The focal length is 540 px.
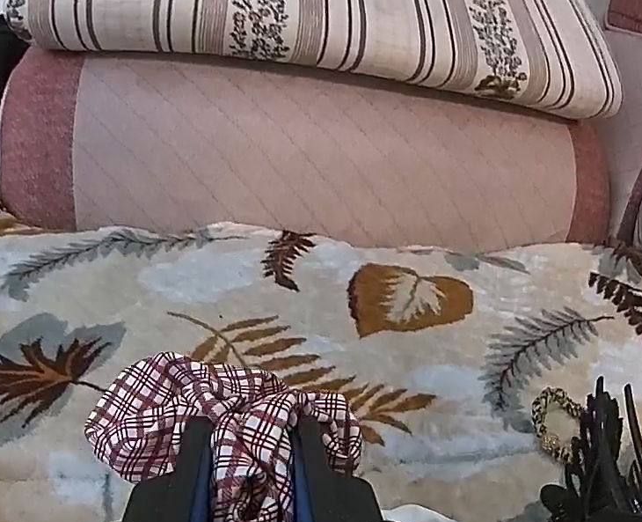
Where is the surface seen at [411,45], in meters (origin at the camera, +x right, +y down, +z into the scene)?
(0.097, -0.223, 0.528)

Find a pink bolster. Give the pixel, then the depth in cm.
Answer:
[295, 161], 57.1 cm

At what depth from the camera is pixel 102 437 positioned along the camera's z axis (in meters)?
0.13

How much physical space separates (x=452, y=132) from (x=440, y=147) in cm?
2.5

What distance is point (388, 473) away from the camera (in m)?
0.28

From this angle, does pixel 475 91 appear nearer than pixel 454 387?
No

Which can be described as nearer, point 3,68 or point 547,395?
point 547,395

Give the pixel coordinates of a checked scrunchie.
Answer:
[225, 408]

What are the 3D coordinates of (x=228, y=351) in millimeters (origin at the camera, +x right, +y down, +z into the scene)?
(-62, 61, 356)

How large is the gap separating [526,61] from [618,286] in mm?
277

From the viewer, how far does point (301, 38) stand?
0.50 meters

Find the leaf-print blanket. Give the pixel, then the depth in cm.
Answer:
[49,302], 36.6 cm

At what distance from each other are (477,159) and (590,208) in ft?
0.68

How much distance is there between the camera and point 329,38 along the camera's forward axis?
1.661 ft

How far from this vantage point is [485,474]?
295mm

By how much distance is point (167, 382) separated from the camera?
0.446ft

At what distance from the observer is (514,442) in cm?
32.4

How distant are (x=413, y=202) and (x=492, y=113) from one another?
156 millimetres

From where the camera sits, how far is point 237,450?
10.3cm

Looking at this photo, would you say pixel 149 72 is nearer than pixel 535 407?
No
